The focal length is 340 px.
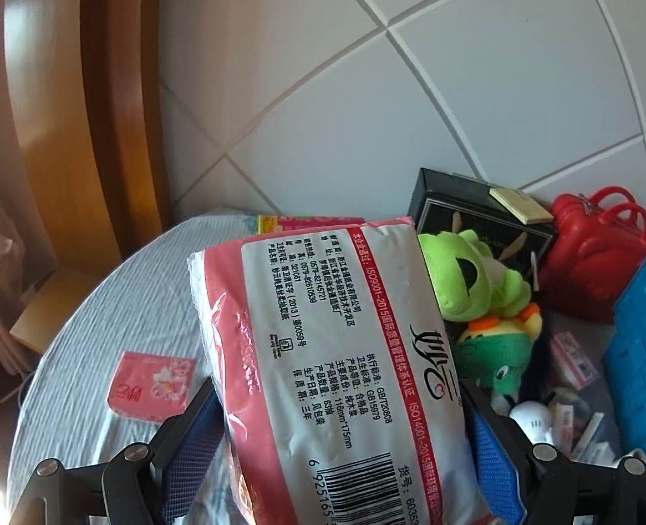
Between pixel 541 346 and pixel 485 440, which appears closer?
pixel 485 440

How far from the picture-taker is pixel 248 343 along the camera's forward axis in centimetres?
9.1

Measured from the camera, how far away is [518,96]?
527mm

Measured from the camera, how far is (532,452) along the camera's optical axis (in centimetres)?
6.6

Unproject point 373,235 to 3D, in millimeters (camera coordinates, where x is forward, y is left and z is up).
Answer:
(113, -17, 9)

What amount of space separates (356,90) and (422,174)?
20.7 centimetres

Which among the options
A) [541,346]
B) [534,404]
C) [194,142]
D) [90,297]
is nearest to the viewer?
[534,404]

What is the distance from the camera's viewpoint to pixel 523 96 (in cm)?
52.3

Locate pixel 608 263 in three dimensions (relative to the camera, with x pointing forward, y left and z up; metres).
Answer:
(0.503, -0.561, 0.012)

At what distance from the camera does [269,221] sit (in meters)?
0.651

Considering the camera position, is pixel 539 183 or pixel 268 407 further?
pixel 539 183

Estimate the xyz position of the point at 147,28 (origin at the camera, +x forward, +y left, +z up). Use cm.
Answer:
(47.1, 33.4, 44.6)

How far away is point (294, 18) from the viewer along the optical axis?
0.521 m

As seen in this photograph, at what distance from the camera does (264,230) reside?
2.097 feet

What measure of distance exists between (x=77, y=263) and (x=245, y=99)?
2.212 ft

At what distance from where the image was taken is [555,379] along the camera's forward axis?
46.6 centimetres

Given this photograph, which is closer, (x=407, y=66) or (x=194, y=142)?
(x=407, y=66)

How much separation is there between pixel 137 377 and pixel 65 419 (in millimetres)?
163

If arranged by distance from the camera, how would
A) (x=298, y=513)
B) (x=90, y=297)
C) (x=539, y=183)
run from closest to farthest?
(x=298, y=513), (x=90, y=297), (x=539, y=183)

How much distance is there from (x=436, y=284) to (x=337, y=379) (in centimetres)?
33.8

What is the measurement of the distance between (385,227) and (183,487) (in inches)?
4.07

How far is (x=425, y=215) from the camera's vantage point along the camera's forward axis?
1.950ft

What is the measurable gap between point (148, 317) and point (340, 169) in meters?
0.477
